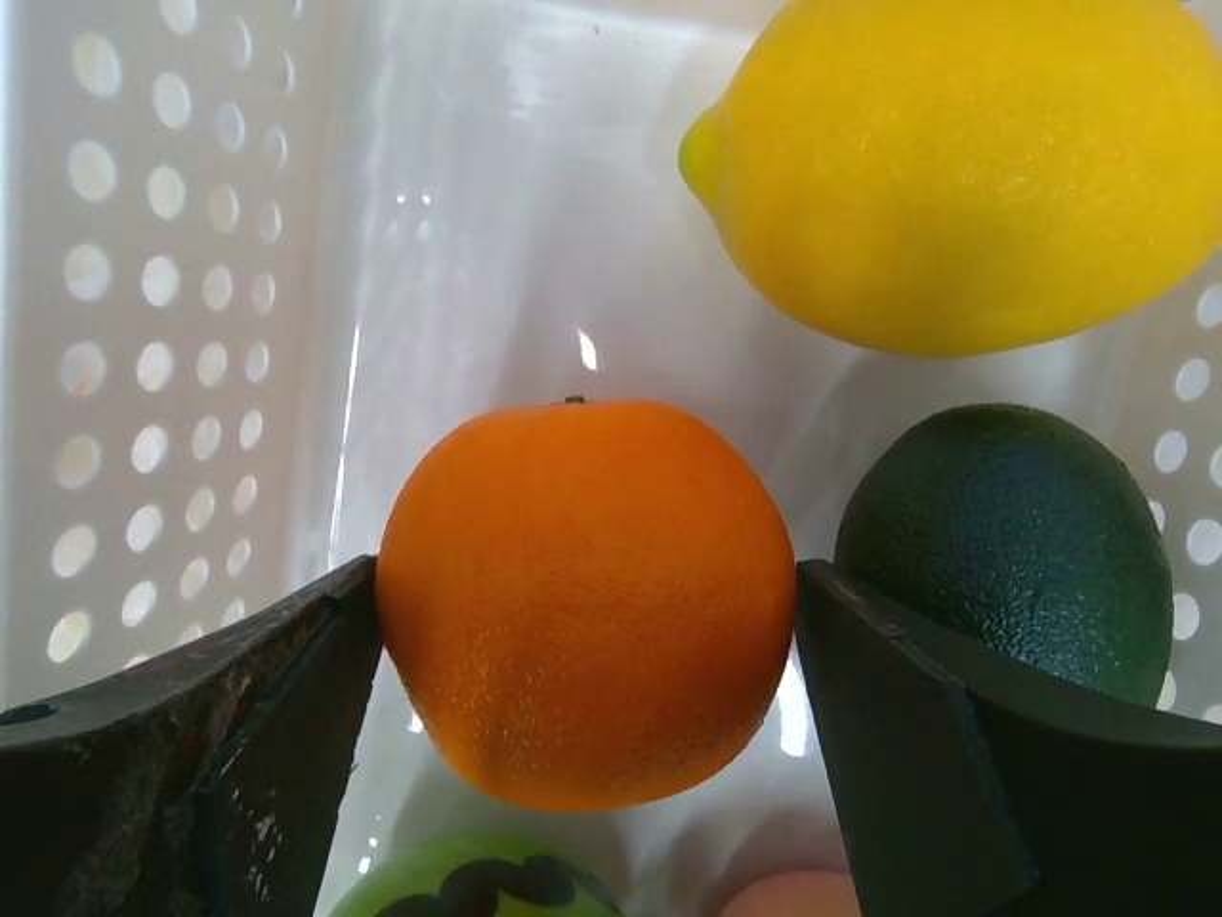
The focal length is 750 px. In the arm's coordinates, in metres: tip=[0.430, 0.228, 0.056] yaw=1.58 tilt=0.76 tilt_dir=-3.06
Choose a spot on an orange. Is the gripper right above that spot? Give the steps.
Orange: at (587, 558)
Where the gripper would land: (592, 566)
Offset right in the picture: about 0.002 m
Offset up in the picture: about 0.011 m
Picture right, in the arm's axes = (cos(yaw), sin(yaw)) = (cos(1.58), sin(1.58)) = (-0.009, 1.000)
Picture up, in the arm's axes = (-sin(yaw), cos(yaw)) = (-1.000, -0.009)
Move = offset right * picture right + offset up * picture up = 0.002 * (-0.009, 1.000) + 0.011 * (-1.000, -0.009) = (-0.011, 0.002) m
New position = tip + move = (0.430, 0.228) + (-0.011, 0.002) = (0.419, 0.230) m
Length of the move = sqrt((-0.011)^2 + 0.002^2) = 0.011 m
Lined up (within 0.02 m)? 0.011 < 0.02, so yes
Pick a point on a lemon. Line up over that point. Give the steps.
Lemon: at (936, 176)
Where the gripper would land: (592, 566)
Offset right in the picture: about 0.053 m
Offset up in the picture: about 0.067 m
Picture right, in the arm's axes = (cos(yaw), sin(yaw)) = (cos(1.58), sin(1.58)) = (-0.009, 1.000)
Picture up, in the arm's axes = (-sin(yaw), cos(yaw)) = (-1.000, -0.009)
Move = offset right * picture right + offset up * picture up = 0.053 * (-0.009, 1.000) + 0.067 * (-1.000, -0.009) = (-0.067, 0.052) m
New position = tip + move = (0.430, 0.228) + (-0.067, 0.052) = (0.363, 0.280) m
Length of the move = sqrt((-0.067)^2 + 0.052^2) = 0.085 m
Lined up to begin with (within 0.02 m)? 0.085 >= 0.02, so no
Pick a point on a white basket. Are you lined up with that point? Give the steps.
White basket: at (312, 230)
Where the gripper would land: (592, 566)
Offset right in the picture: about -0.066 m
Offset up in the picture: about 0.071 m
Picture right, in the arm's axes = (cos(yaw), sin(yaw)) = (cos(1.58), sin(1.58)) = (-0.009, 1.000)
Picture up, in the arm's axes = (-sin(yaw), cos(yaw)) = (-1.000, -0.009)
Move = offset right * picture right + offset up * picture up = -0.066 * (-0.009, 1.000) + 0.071 * (-1.000, -0.009) = (-0.070, -0.067) m
New position = tip + move = (0.430, 0.228) + (-0.070, -0.067) = (0.360, 0.161) m
Length of the move = sqrt((-0.070)^2 + (-0.067)^2) = 0.097 m
Lined up (within 0.02 m)? 0.097 >= 0.02, so no
